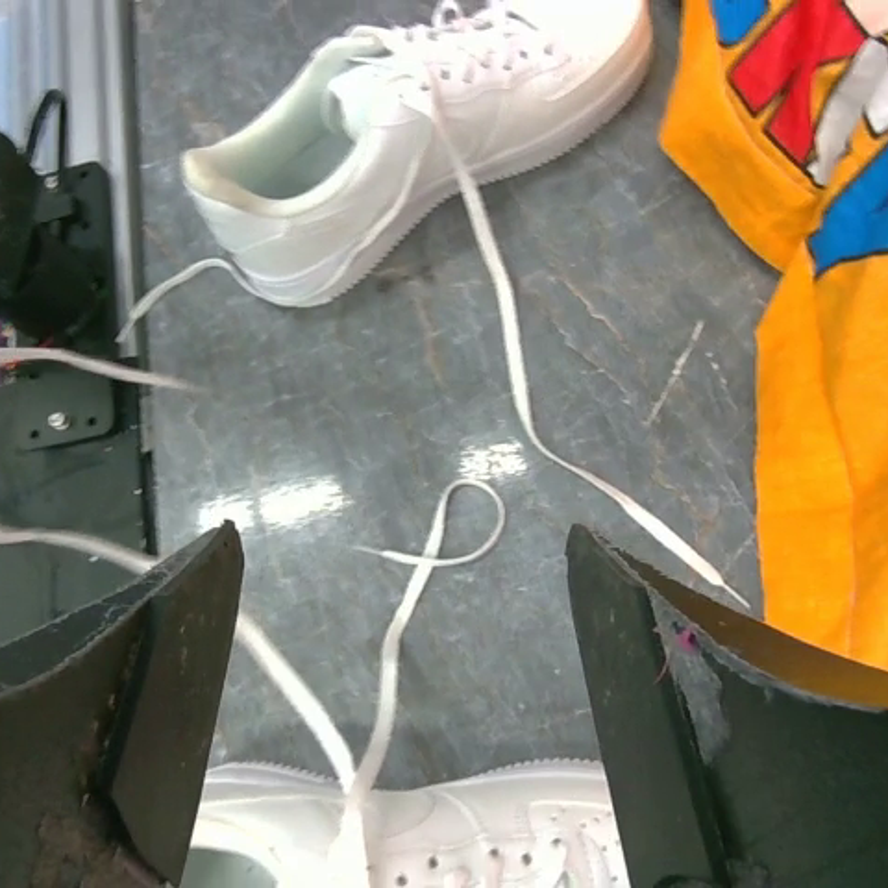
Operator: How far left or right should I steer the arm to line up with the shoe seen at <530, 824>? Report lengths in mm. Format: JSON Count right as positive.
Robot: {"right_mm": 51}
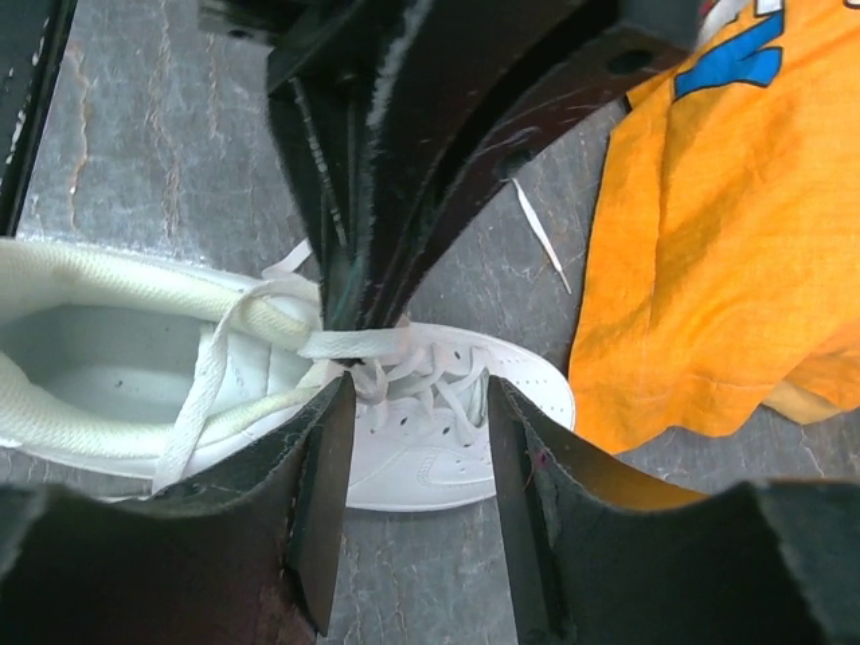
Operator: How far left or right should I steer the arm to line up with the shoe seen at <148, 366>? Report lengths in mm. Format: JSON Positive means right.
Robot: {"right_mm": -117}
